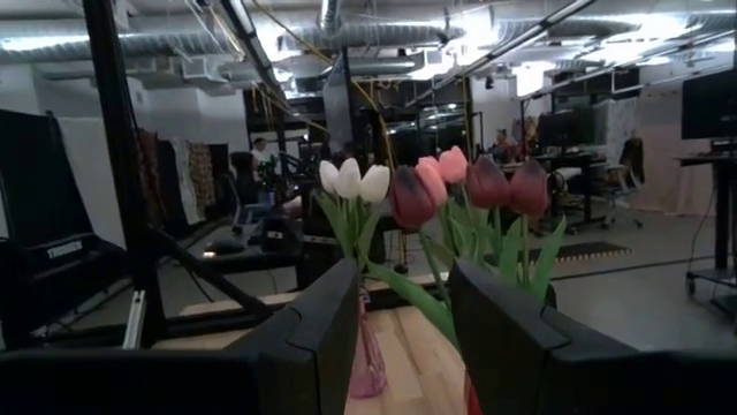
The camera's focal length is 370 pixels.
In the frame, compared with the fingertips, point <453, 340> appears lower.
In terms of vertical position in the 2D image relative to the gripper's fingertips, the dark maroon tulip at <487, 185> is further up.
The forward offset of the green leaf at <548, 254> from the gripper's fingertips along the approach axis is 16.7 centimetres.
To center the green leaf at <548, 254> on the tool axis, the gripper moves 12.8 centimetres right and 8.1 centimetres down.
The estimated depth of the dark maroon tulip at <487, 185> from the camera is 29.9 centimetres.
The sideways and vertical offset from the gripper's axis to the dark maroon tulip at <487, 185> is 8.1 centimetres right and 3.1 centimetres down.
